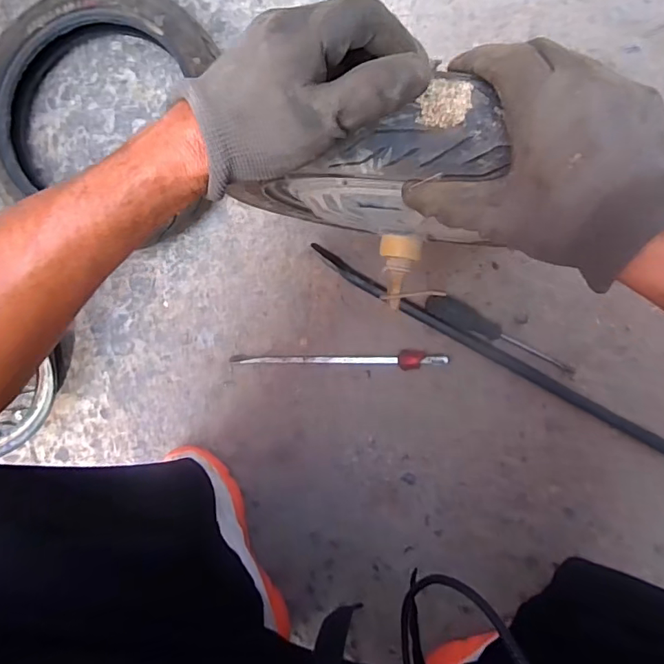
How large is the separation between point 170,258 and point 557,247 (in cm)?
51.4

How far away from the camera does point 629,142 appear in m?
0.233

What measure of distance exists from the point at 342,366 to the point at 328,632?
0.282m

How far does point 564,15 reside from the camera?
0.568 m

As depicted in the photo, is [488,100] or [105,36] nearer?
[488,100]

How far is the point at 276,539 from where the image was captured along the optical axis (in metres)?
0.661

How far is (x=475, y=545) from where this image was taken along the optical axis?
2.047 ft

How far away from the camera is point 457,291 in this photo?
2.011ft

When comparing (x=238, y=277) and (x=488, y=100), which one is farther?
(x=238, y=277)

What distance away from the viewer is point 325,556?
2.153ft

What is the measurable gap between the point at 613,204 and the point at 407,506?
0.487 metres

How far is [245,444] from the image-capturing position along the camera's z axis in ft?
2.138

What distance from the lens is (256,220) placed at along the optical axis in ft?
2.081

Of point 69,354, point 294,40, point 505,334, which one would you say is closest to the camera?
point 294,40

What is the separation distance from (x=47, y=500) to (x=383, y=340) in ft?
1.275

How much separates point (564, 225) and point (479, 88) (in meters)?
0.087

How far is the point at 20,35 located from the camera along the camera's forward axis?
0.580 metres

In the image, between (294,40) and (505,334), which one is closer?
(294,40)

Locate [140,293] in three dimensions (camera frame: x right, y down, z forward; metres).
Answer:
(-0.260, -0.054, 0.652)

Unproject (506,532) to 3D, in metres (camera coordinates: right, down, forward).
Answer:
(0.209, 0.239, 0.619)

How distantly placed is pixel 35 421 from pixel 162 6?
0.549 meters

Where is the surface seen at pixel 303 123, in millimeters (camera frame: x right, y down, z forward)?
(-14, -102, 229)

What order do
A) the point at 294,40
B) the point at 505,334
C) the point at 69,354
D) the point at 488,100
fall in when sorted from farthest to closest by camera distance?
the point at 69,354 → the point at 505,334 → the point at 488,100 → the point at 294,40
